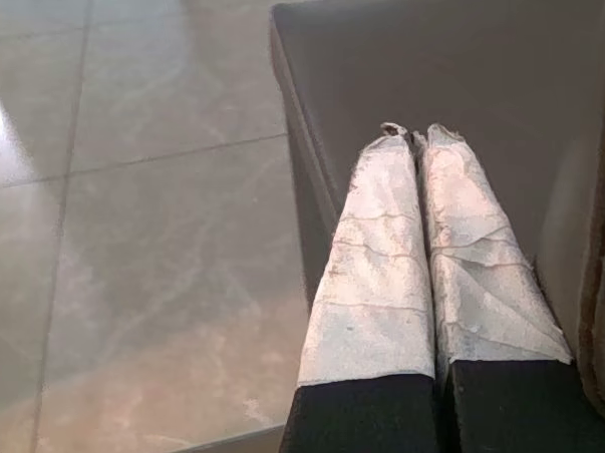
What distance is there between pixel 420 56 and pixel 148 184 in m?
0.872

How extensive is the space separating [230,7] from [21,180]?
73.0 centimetres

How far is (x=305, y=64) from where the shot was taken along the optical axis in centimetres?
39.2

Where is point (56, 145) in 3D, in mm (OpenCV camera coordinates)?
(-472, -158, 1299)

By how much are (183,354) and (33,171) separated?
1.756 feet

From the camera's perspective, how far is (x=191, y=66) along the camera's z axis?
1.477 m

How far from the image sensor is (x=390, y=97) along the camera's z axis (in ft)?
1.200

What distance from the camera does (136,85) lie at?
1.436m

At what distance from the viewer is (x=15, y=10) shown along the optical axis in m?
1.730

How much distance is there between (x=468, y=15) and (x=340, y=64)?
0.106 meters

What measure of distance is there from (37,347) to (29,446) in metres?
0.152

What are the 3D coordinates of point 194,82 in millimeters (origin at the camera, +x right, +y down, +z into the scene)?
(-232, -314, 1428)

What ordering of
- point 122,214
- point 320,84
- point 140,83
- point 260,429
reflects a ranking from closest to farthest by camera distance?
point 320,84 < point 260,429 < point 122,214 < point 140,83

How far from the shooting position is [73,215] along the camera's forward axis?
1147 millimetres

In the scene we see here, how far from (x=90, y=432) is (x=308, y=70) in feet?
2.100

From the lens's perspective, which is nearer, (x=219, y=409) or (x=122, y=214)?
(x=219, y=409)

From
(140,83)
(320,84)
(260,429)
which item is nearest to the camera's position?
(320,84)

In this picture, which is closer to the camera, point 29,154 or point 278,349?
point 278,349

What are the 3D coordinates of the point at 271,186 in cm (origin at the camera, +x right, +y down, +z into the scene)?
(-5.2, -7.1, 116.1)

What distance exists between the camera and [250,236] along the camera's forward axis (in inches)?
42.45

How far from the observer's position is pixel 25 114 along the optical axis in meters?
1.382

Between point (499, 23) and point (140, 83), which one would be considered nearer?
point (499, 23)

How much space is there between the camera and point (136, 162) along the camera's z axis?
1.239 m
